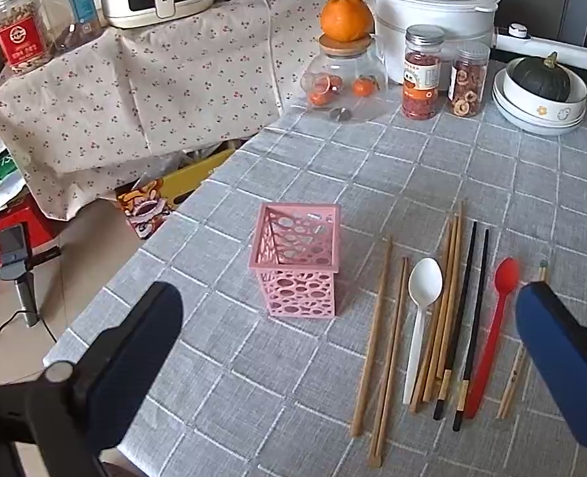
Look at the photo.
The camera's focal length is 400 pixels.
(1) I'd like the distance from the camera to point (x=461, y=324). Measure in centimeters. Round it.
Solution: The camera is 38 centimeters from point (x=461, y=324).
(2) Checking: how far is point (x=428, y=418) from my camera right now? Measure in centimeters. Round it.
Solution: Around 33 centimeters.
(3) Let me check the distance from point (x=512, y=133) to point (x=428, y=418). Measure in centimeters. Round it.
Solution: About 46 centimeters apart.
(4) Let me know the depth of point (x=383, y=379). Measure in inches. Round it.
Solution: About 14 inches.
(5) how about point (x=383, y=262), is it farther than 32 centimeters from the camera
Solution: yes
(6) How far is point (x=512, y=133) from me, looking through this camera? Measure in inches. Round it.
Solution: Maybe 22 inches.
